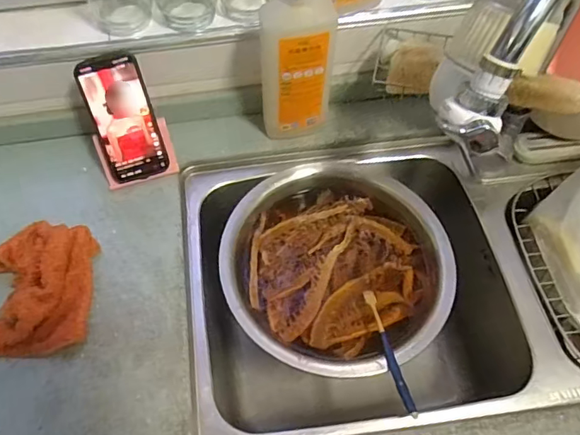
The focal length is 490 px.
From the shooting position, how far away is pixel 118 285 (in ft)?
1.950

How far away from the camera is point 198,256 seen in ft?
2.142

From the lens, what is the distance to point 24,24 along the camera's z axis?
63.0 cm

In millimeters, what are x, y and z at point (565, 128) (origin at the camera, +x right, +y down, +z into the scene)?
(398, -129, 742)

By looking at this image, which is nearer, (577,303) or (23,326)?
(23,326)

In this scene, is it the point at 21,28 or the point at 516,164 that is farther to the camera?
the point at 516,164

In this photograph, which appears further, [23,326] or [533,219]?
[533,219]

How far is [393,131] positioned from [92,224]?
452 millimetres

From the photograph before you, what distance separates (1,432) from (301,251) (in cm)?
41.4

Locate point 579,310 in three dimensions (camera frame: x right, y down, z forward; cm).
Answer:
(36.5, 11.8, 65.1)

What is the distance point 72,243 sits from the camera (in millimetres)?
583

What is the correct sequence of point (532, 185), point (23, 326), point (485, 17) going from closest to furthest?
point (485, 17) < point (23, 326) < point (532, 185)

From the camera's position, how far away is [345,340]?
2.069 ft

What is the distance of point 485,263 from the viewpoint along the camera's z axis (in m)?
0.683

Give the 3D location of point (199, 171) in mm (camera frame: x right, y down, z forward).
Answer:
(-131, -67, 708)

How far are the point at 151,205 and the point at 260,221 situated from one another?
6.06 inches

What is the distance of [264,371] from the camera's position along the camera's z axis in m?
0.749

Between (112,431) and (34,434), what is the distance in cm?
8.6

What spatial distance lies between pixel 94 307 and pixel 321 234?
1.029ft

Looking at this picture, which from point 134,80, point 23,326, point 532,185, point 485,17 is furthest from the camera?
point 532,185

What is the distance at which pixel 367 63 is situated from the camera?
2.341 feet

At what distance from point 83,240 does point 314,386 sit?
400mm

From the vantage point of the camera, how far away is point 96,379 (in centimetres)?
53.2
